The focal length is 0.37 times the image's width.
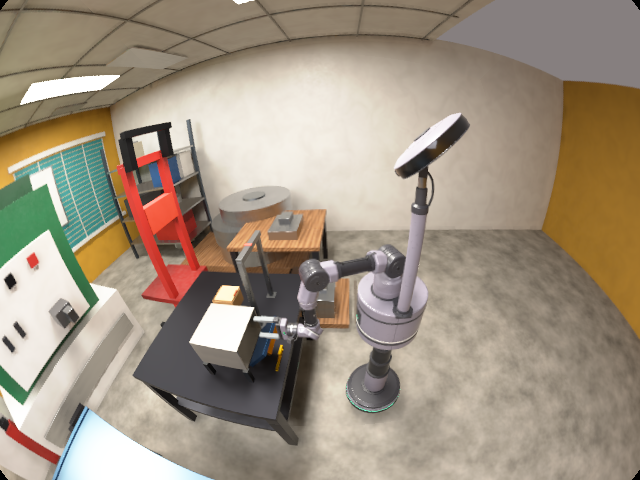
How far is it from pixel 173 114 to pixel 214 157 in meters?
1.256

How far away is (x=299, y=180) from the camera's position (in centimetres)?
391.3

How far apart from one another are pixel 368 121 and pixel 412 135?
2.435 feet

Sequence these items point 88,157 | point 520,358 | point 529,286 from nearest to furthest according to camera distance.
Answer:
point 520,358 → point 529,286 → point 88,157

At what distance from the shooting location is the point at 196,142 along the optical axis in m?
3.672

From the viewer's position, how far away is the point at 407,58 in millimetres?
2709

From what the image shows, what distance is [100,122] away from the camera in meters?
3.097

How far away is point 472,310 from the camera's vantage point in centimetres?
234.8

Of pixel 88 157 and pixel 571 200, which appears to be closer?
pixel 571 200

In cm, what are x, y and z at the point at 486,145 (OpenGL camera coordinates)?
(289.6, 164.4, -319.3)

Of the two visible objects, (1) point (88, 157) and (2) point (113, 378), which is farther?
(1) point (88, 157)

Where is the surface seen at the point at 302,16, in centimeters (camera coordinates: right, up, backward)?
(-20.5, 261.5, -189.9)

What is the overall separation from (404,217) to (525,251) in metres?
2.474

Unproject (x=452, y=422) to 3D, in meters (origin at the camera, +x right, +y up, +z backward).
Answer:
(1.082, -1.490, -1.317)

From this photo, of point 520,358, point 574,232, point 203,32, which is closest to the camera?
point 520,358

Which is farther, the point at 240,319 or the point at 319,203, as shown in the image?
the point at 319,203

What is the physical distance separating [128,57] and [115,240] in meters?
3.977

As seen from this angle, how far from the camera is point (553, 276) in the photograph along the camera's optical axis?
2.500 metres

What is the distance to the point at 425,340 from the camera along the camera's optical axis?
2122mm

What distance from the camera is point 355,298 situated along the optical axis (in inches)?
109.33

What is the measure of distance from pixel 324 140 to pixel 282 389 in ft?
11.240

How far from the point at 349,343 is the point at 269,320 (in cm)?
148.2

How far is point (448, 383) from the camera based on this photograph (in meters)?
1.650
